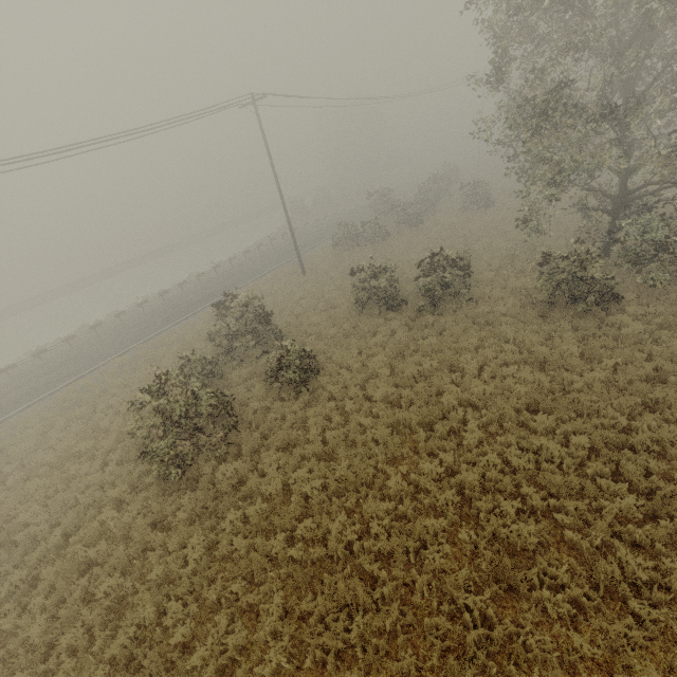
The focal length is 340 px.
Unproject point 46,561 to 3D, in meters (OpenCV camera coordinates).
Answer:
(-8.67, 6.60, 10.03)

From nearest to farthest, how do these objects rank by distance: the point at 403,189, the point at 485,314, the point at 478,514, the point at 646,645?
the point at 646,645, the point at 478,514, the point at 485,314, the point at 403,189

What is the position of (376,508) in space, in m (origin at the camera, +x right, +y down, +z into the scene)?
(0.95, 4.29, 8.55)

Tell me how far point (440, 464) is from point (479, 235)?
62.9ft

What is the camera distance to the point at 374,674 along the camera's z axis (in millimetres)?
5859

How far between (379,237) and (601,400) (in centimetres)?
2412

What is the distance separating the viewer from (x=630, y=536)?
698cm

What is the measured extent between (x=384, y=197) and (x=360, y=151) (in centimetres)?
3219

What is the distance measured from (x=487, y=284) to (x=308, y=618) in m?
16.3

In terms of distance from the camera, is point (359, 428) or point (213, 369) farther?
point (213, 369)

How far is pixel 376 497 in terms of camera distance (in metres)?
9.21

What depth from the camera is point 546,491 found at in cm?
811

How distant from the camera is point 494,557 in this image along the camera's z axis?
7133mm

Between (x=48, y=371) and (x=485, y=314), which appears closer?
(x=485, y=314)

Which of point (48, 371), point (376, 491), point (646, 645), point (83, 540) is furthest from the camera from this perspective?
point (48, 371)

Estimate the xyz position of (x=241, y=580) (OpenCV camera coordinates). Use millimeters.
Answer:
(-2361, 5897, 8258)

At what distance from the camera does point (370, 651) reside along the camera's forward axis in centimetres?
613

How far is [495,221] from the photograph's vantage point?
25797mm

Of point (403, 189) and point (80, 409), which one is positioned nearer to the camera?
point (80, 409)
